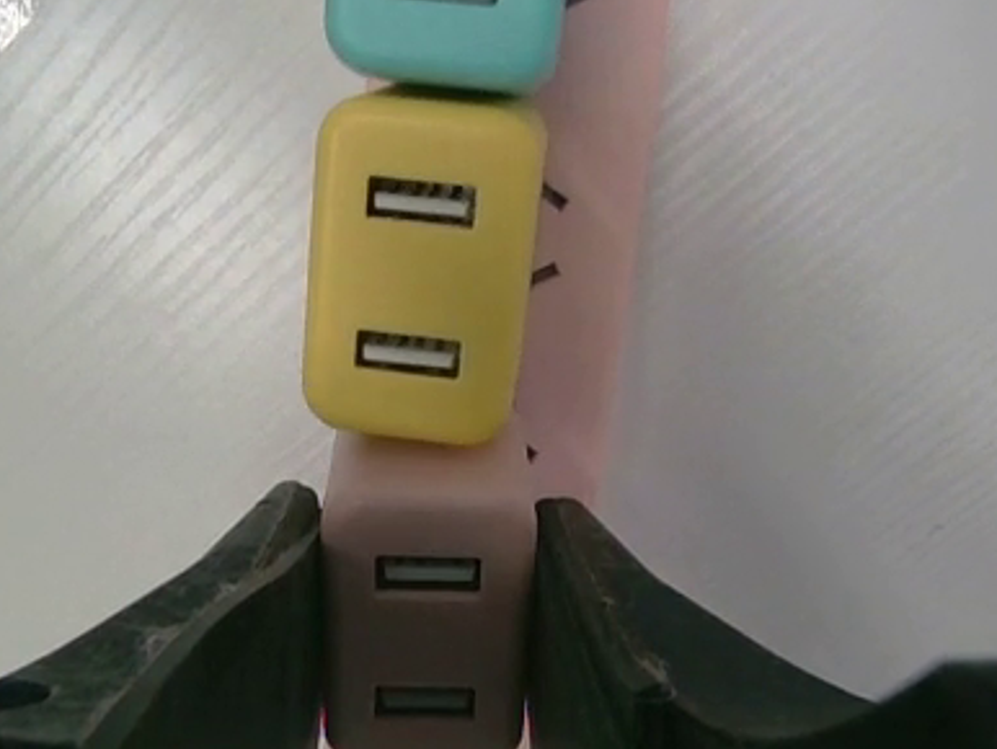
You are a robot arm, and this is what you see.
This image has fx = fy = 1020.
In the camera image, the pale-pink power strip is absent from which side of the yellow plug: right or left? left
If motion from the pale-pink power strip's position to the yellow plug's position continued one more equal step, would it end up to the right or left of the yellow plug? left
